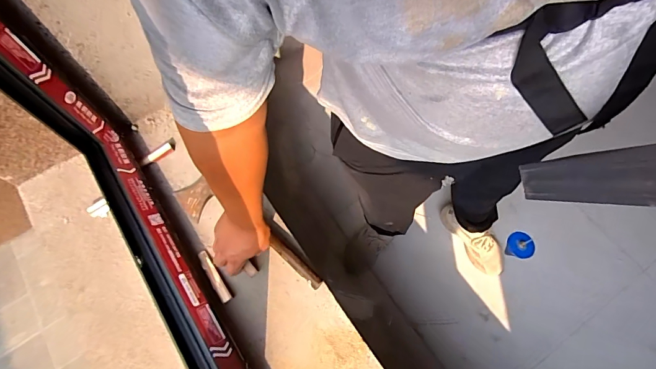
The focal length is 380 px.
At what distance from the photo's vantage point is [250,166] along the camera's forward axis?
1.708 ft

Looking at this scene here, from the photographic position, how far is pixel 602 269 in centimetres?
131.6

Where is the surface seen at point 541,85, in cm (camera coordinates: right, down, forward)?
(18.2, -8.4, 32.2)

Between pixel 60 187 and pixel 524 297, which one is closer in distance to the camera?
pixel 60 187

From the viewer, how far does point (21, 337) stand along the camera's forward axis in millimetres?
1633

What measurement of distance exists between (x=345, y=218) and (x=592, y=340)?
98.8 centimetres

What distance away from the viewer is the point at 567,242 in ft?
4.418

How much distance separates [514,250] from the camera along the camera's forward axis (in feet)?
2.074

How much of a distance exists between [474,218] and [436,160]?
69.0 centimetres

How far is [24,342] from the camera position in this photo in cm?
161.8

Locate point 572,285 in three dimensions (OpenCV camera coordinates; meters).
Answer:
(0.853, 0.354, 1.321)

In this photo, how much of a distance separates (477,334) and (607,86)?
1.152 metres

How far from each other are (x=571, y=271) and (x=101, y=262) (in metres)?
1.437

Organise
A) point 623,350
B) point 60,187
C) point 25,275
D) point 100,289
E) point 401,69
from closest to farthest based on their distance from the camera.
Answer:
point 401,69 → point 100,289 → point 60,187 → point 623,350 → point 25,275

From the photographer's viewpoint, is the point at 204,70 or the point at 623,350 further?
the point at 623,350

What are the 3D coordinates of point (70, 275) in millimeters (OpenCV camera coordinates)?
(-529, 187, 780)

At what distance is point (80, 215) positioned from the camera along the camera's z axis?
82.7 centimetres

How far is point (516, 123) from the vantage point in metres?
0.371

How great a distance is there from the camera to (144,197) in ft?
2.582

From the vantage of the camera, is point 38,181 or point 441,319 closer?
point 38,181

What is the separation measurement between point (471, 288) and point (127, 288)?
109.4cm

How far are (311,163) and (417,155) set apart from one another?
0.992 metres

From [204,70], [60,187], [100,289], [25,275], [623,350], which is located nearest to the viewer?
[204,70]
